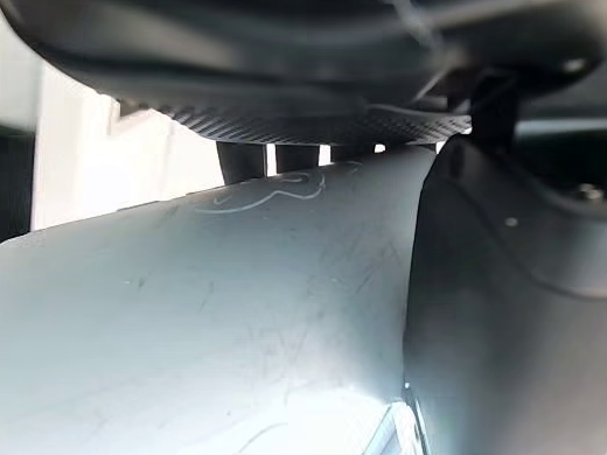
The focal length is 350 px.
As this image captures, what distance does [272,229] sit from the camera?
79 millimetres

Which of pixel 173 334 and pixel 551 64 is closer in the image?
pixel 551 64

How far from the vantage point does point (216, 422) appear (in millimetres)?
69

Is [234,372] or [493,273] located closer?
[493,273]

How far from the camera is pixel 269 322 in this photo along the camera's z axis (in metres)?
0.072

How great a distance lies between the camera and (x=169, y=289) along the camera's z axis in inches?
2.87

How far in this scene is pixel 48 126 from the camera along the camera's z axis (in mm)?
360

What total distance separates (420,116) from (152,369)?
0.236 feet

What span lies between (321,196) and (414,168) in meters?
0.026

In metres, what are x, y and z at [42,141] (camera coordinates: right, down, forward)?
(-0.262, -0.086, 0.365)

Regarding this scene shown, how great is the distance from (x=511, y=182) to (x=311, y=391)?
54 millimetres

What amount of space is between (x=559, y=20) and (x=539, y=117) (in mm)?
12

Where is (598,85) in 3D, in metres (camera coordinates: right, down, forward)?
(0.040, -0.019, 0.045)

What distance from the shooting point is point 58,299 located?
0.241 ft

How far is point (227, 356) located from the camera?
2.75 inches

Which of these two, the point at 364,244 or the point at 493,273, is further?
the point at 364,244

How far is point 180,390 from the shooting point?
0.225ft

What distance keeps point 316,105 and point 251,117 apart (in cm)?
1.5

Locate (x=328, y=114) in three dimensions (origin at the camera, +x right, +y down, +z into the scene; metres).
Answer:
(0.005, -0.022, 0.067)

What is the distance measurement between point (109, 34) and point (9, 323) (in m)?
0.060

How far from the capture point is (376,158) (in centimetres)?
9.2
